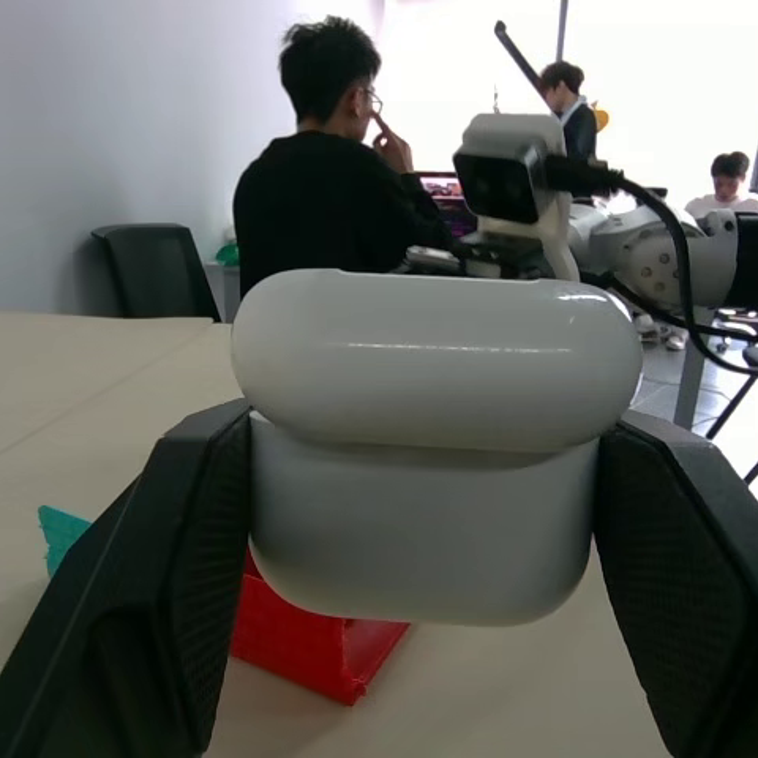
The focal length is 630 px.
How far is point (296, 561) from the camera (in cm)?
8.8
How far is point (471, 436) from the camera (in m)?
0.079
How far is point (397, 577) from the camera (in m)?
0.088
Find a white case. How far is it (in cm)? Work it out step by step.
Location: (428, 460)
Edge pixels: (252, 440), (596, 457)
Span in the image = √((596 − 252)² + (457 − 440)²) = 344 px
Actual span ≈ 4.7 cm
Depth = focal length × actual span / span in the image = 630 × 4.7 / 344 = 8.6 cm
